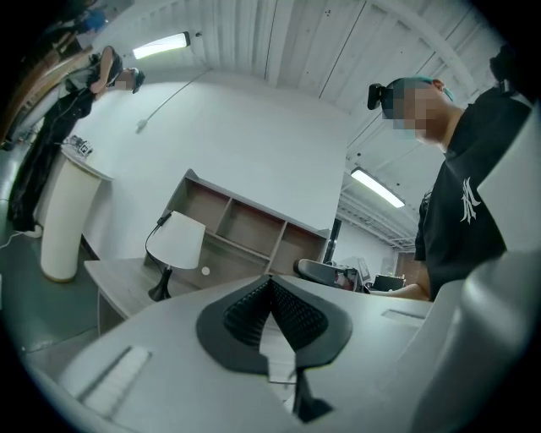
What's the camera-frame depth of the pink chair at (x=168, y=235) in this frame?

Not visible.

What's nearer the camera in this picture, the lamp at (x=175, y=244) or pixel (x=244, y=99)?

The lamp at (x=175, y=244).

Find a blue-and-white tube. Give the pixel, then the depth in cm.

Not in this picture.

